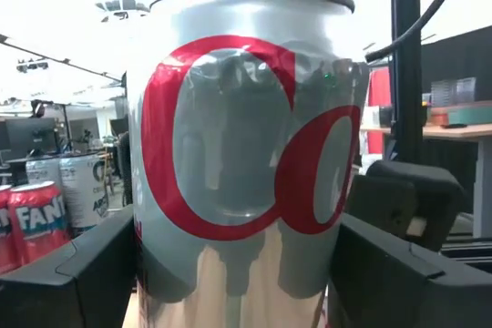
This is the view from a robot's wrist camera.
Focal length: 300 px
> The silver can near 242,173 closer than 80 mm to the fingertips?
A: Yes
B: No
A
